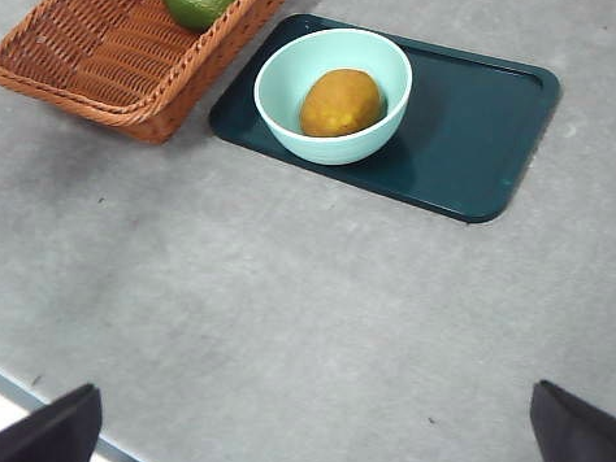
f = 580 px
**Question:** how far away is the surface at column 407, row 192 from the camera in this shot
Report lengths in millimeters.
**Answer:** 447 millimeters.

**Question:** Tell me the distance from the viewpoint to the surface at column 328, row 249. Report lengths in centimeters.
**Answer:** 43.5 centimeters.

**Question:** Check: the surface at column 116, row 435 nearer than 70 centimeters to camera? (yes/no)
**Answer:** Yes.

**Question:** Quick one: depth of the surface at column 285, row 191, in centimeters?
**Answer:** 47.3 centimeters.

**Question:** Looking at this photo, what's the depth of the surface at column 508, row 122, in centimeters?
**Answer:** 47.1 centimeters.

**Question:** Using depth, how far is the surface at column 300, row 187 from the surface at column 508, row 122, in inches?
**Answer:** 6.8 inches.

